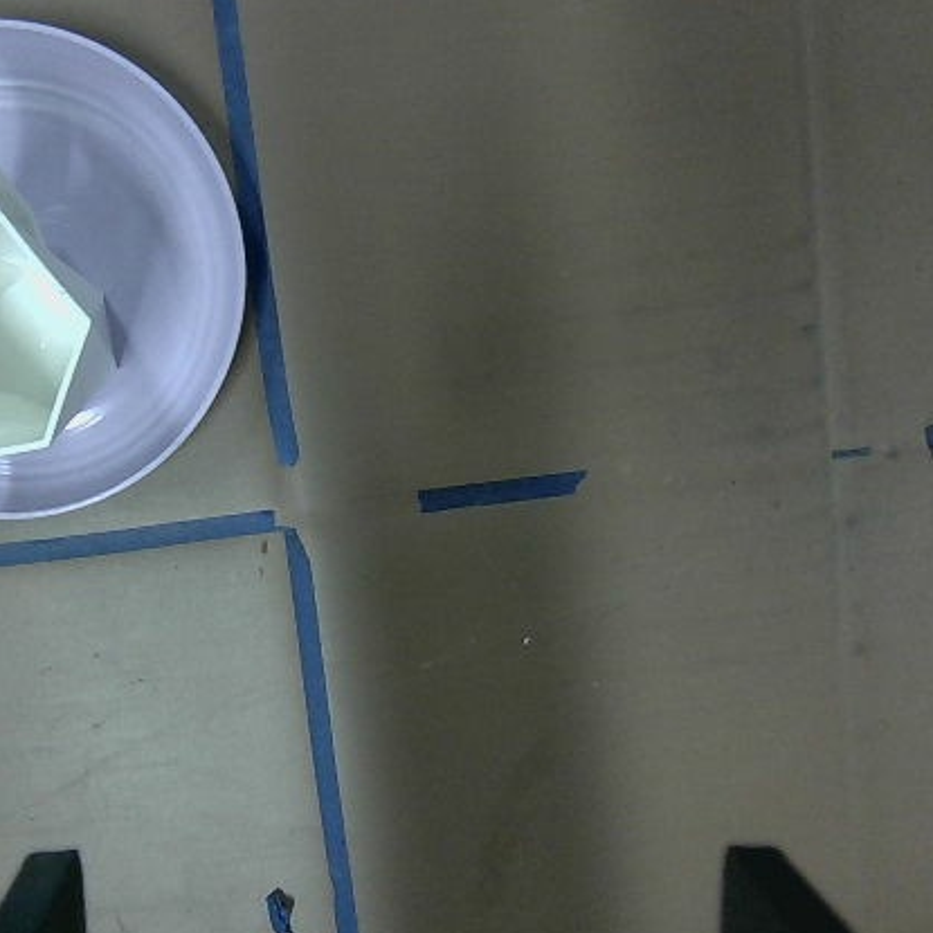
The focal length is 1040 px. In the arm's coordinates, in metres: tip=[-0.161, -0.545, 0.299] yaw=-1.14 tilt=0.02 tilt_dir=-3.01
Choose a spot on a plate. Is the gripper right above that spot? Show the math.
Plate: pixel (120, 176)
Spot straight below the gripper: (360, 529)
Gap right in the image ≈ -0.100 m
Gap up in the image ≈ 0.153 m
Image right, in the arm's axes = (cos(yaw), sin(yaw)) = (cos(-1.14), sin(-1.14)) = (0.418, -0.909)
Image up, in the arm's axes = (-sin(yaw), cos(yaw)) = (0.909, 0.418)
Move = gap right × image right + gap up × image up = -0.100 × (0.418, -0.909) + 0.153 × (0.909, 0.418) = (0.097, 0.155) m
New position = tip + move = (-0.161, -0.545) + (0.097, 0.155) = (-0.064, -0.390) m
Length of the move = √(0.097² + 0.155²) = 0.183 m
Lined up (within 0.02 m)? 0.183 ≥ 0.02, so no
